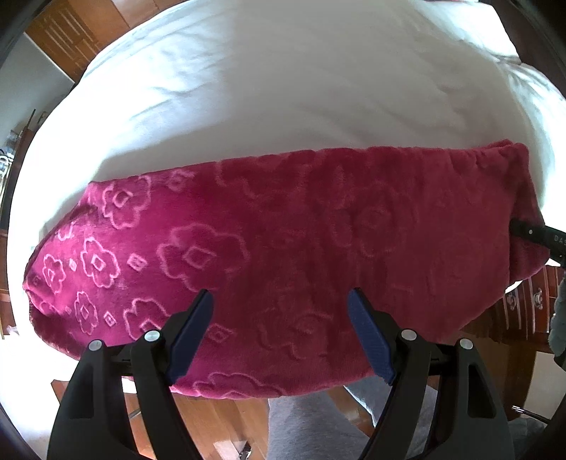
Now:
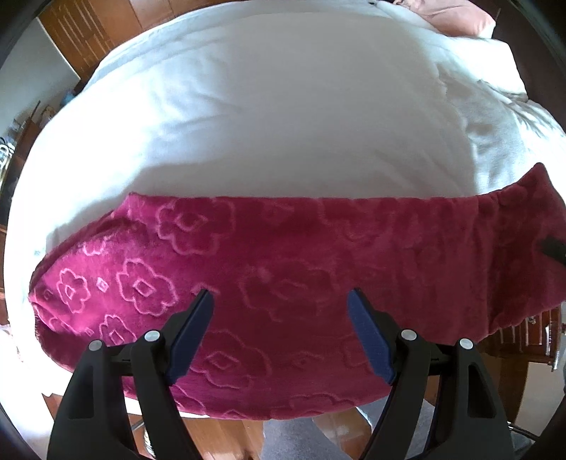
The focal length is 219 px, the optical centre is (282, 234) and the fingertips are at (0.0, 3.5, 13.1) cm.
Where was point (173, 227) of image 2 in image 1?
[112, 205]
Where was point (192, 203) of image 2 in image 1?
[126, 182]
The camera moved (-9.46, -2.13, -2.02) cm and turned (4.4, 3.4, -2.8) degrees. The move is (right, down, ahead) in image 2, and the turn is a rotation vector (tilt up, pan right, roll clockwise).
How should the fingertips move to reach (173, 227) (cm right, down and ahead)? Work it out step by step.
Match in image 1: (112, 205)
Lens distortion: too large to triangulate
Depth: about 21.0 cm
Right of the camera: about -11.4 cm
Down from the camera: about -0.7 cm
From the fingertips = (right, down, depth) - fingertips = (-11.4, -0.7, 21.0) - (0.0, 3.5, 13.1) = (-11.4, -4.2, 7.9) cm
If I closed now, would that point be between the fingertips? no
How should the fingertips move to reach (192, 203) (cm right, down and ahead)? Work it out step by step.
Match in image 1: (126, 182)
Lens distortion: too large to triangulate
Depth: about 20.9 cm
Right of the camera: about -9.1 cm
Down from the camera: about -3.1 cm
From the fingertips = (right, down, depth) - fingertips = (-9.1, -3.1, 20.9) - (0.0, 3.5, 13.1) = (-9.1, -6.6, 7.8) cm
If I closed now, would that point be between the fingertips? no
